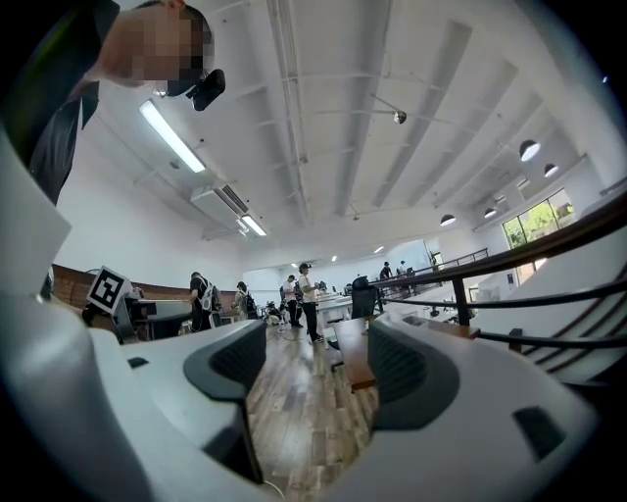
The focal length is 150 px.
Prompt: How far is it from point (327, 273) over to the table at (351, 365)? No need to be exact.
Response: Approximately 16ft.

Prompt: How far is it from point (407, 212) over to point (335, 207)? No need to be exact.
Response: Approximately 9ft.

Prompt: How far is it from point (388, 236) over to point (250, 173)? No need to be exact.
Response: Approximately 15ft.

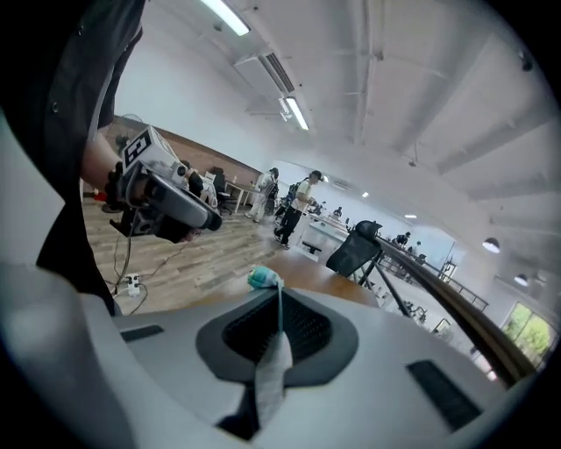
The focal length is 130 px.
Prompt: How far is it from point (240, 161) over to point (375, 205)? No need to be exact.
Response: Approximately 17ft.

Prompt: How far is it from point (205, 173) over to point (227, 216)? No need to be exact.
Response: Approximately 4ft.

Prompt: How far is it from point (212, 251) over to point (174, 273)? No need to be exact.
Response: Approximately 2ft.

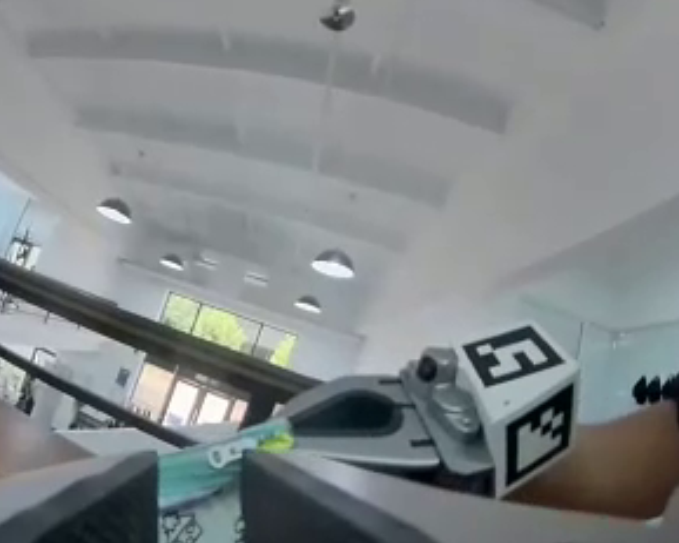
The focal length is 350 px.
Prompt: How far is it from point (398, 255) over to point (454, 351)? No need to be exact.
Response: Approximately 19ft.

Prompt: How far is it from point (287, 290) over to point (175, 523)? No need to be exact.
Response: Approximately 20ft.

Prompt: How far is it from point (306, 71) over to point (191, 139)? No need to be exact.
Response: Approximately 6ft.

